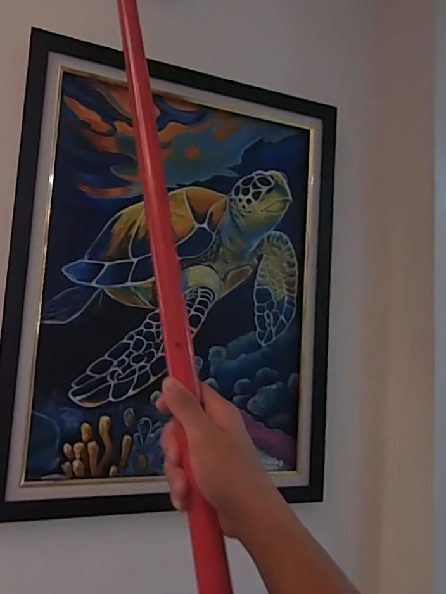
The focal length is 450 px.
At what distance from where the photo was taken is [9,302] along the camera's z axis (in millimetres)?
597

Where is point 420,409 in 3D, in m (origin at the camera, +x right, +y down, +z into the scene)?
(0.324, 0.187, 0.813)

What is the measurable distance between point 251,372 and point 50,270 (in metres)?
0.37

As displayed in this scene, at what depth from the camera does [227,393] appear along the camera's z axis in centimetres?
76.0

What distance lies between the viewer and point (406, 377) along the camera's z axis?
850 millimetres

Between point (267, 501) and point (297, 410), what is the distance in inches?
19.51

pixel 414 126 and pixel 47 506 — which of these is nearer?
pixel 47 506

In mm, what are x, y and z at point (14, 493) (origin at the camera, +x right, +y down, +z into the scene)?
(-289, 269, 593)

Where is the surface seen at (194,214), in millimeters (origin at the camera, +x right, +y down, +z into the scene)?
(-53, -137, 738)

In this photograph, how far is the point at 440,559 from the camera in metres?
1.25

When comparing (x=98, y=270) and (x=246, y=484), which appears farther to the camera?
(x=98, y=270)

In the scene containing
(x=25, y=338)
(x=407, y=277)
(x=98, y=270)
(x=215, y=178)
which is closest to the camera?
(x=25, y=338)

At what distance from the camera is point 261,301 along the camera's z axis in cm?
78.5

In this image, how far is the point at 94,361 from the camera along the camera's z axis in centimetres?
66.0

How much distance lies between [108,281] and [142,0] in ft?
1.58

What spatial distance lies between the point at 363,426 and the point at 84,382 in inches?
21.51

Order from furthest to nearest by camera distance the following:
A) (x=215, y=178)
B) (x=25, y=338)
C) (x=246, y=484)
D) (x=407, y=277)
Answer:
(x=407, y=277), (x=215, y=178), (x=25, y=338), (x=246, y=484)

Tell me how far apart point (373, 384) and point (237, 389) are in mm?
292

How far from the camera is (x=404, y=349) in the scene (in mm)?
858

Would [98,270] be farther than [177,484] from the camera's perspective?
Yes

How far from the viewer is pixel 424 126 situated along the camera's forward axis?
0.87 metres

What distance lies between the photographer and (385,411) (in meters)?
0.88

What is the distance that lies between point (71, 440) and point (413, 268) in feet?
2.16
